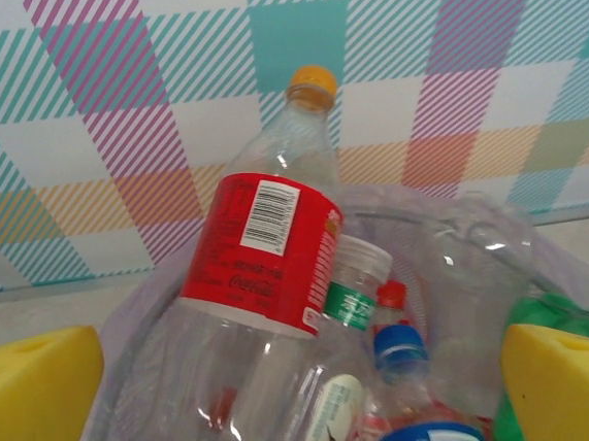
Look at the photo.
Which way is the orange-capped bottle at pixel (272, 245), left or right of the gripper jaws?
Left.
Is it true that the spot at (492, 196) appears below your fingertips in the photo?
No.
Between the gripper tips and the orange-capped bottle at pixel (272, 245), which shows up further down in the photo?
The gripper tips.
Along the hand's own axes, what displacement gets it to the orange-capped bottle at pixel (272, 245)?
Left by 12 millimetres; down by 28 millimetres; forward by 85 millimetres.
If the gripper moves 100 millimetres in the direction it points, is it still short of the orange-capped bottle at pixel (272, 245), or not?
No.
